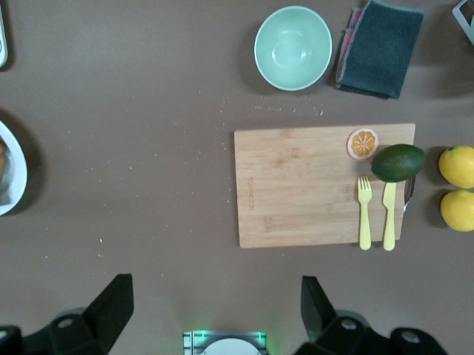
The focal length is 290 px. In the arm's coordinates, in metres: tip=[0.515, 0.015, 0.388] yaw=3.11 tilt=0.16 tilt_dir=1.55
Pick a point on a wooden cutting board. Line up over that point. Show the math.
Wooden cutting board: pixel (297, 174)
Spot straight below the gripper: (230, 153)
Error right in the image: about 0.125 m
Error up in the image: about -0.038 m
Image right, in the arm's axes = (cos(yaw), sin(yaw)) = (cos(3.11), sin(3.11)) = (-1.000, 0.032)
Image up, in the arm's axes = (-sin(yaw), cos(yaw)) = (-0.032, -1.000)
Move = error right * image right + error up * image up = 0.125 * (-1.000, 0.032) + (-0.038) * (-0.032, -1.000) = (-0.124, 0.042) m
Goal = tip + move = (0.515, 0.015) + (-0.124, 0.042) = (0.391, 0.057) m
Length of the move = sqrt((-0.124)^2 + 0.042^2) = 0.131 m
Lined up before moving (within 0.02 m)? 0.131 >= 0.02, so no
